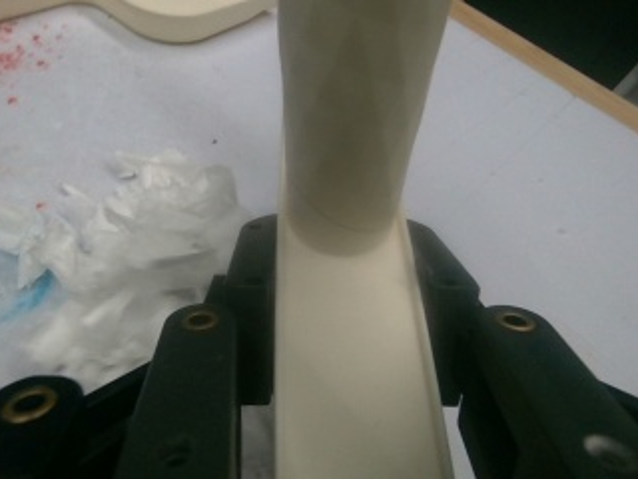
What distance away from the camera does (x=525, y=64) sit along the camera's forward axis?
1.171ft

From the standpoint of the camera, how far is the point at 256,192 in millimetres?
202

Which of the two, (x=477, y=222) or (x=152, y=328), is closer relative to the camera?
(x=152, y=328)

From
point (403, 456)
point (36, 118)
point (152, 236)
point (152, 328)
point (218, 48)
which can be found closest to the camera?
point (403, 456)

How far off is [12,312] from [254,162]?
0.392 feet

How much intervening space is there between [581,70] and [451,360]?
1.70 metres

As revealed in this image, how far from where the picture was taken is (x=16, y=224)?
0.16 metres

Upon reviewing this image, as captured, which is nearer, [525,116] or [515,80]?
[525,116]

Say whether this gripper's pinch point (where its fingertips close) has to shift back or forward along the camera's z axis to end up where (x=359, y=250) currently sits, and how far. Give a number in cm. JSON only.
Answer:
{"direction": "back", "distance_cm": 1.9}

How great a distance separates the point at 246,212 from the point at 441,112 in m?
0.16

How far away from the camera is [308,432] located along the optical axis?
69 millimetres

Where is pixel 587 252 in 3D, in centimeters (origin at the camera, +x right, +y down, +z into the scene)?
(14.4, 0.7, 23.9)

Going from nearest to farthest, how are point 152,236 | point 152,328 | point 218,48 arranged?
point 152,328, point 152,236, point 218,48

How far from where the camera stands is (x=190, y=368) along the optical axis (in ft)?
0.20

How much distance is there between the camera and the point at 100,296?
0.500ft

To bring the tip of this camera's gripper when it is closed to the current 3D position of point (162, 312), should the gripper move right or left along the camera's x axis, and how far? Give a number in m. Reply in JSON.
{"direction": "left", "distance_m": 0.061}

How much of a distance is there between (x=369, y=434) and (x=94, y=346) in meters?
0.11

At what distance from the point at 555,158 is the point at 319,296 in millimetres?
259

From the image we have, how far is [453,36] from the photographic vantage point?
13.97 inches

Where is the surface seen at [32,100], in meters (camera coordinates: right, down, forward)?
(-0.138, -0.067, 0.200)

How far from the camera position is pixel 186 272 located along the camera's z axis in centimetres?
16.7

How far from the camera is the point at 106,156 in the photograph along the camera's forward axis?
192 millimetres

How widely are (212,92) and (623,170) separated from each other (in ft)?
0.89

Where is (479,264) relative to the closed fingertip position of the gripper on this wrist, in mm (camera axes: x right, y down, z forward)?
(74, 3, 100)

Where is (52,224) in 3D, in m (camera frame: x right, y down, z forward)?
(-0.105, -0.006, 0.165)

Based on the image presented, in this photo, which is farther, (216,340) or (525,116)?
(525,116)

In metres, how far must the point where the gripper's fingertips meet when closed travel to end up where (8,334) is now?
0.11
